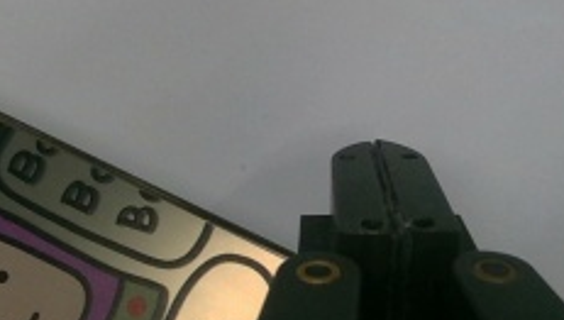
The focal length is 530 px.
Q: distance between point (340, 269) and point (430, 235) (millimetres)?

15 mm

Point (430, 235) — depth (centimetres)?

7.7 cm

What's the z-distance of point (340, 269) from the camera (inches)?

2.8 in

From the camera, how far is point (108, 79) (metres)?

0.139 m

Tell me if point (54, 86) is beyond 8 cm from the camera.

yes

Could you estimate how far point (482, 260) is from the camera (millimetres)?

73 mm

